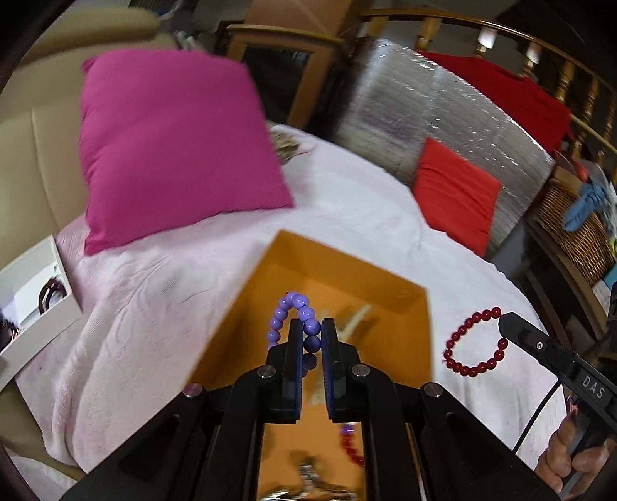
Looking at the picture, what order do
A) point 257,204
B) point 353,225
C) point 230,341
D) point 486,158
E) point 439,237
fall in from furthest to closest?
point 486,158, point 439,237, point 353,225, point 257,204, point 230,341

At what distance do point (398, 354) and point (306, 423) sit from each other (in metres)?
0.138

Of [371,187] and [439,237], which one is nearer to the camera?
[371,187]

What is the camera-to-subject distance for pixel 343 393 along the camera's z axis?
72 mm

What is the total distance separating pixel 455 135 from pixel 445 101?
0.497 ft

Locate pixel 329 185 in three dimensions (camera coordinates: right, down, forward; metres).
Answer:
(0.051, -0.187, 0.543)

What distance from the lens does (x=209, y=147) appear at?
29.5 centimetres

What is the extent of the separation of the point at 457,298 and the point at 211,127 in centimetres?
53.8

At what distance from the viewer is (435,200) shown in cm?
74.5

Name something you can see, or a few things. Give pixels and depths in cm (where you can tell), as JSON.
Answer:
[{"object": "purple bracelet", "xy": [293, 312]}, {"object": "sheet", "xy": [347, 216], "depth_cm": 52.6}, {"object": "box", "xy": [386, 285], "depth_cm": 28.1}]

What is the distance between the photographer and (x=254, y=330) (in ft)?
0.773

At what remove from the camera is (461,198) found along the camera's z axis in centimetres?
74.0

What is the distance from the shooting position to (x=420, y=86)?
666mm

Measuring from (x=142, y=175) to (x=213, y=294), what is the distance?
17.9cm

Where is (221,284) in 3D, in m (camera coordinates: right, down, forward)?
(-0.106, 0.025, 0.275)

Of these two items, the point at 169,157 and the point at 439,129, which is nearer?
the point at 169,157

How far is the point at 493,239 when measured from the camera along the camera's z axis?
2.988 feet

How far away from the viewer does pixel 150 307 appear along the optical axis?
21.7cm
